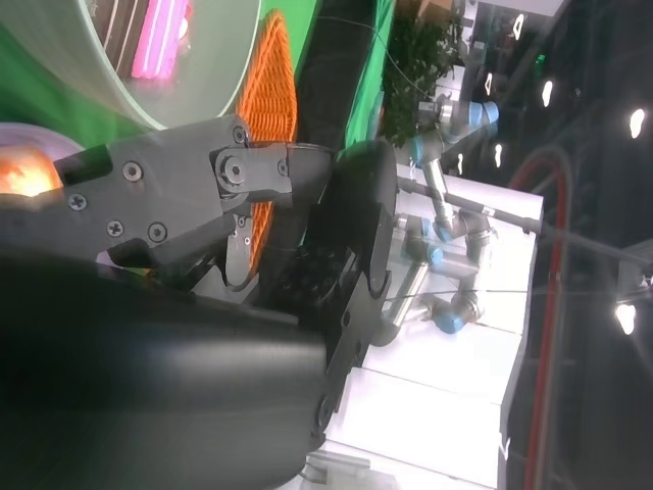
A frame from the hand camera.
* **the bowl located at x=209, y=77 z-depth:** 11.5 in
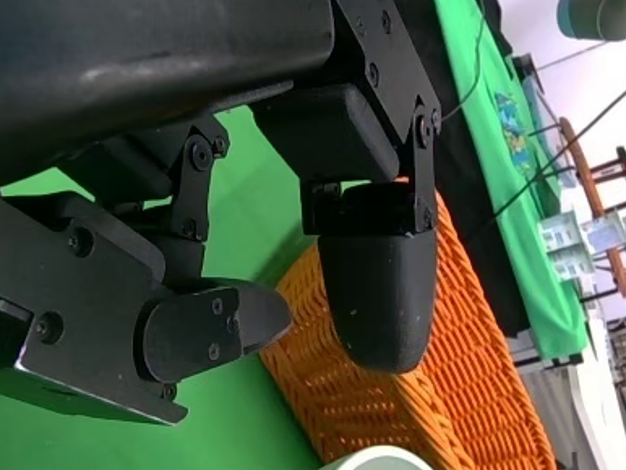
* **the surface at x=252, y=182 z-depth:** 15.6 in
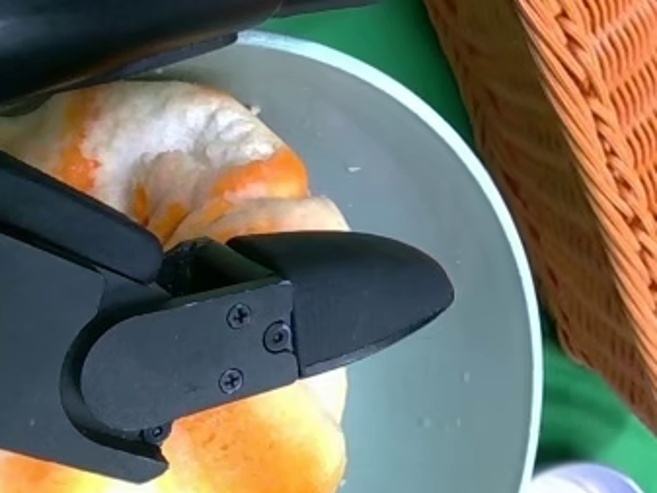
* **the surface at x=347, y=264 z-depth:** 5.2 in
